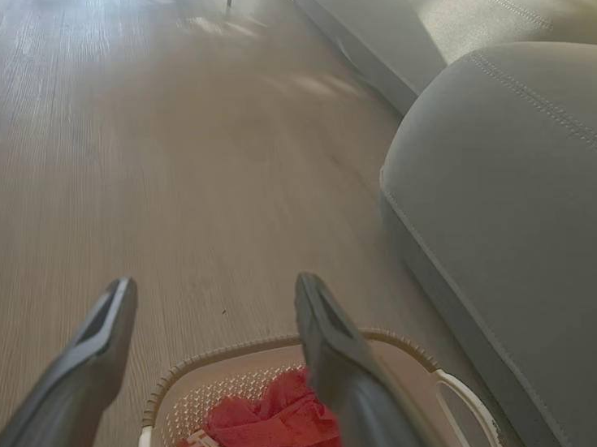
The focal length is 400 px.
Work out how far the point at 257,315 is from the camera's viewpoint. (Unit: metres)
Somewhere near 0.58 m.
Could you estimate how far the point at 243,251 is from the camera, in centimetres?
66 cm.
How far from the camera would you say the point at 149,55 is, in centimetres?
I'd estimate 108 cm.
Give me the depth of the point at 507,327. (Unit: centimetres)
The point at 507,327 sits about 49 cm away.
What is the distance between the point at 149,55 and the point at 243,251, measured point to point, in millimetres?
About 748 mm.
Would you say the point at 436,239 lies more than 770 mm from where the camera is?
No
